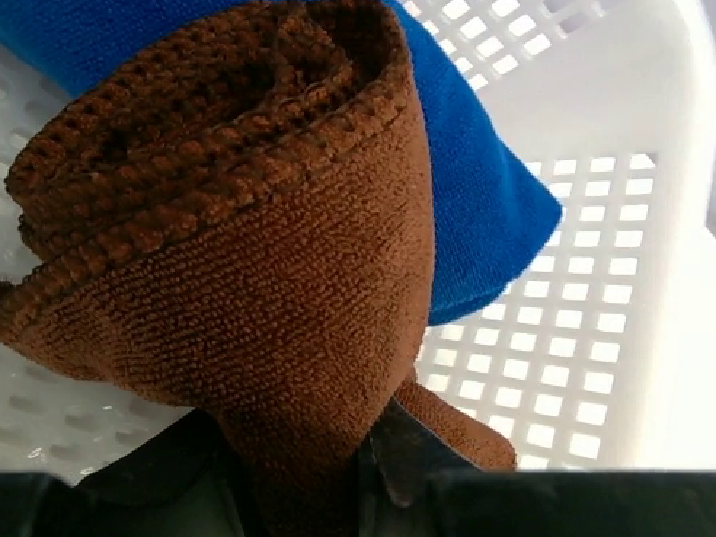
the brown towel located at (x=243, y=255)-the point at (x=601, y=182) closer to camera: the brown towel located at (x=243, y=255)
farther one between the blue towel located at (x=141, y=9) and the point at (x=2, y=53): the point at (x=2, y=53)
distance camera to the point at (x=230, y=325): 77 millimetres
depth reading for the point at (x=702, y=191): 201 millimetres
